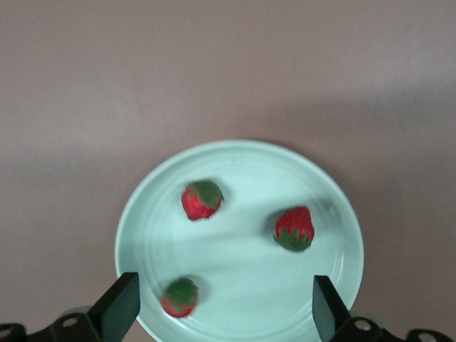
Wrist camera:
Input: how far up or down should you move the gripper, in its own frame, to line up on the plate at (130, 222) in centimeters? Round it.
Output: 2 up
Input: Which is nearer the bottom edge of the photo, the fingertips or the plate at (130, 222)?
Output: the fingertips
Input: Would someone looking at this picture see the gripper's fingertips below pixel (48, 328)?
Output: no
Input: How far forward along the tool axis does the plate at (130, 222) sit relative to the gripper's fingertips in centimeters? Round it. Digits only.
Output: 8
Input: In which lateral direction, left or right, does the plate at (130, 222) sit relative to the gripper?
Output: left
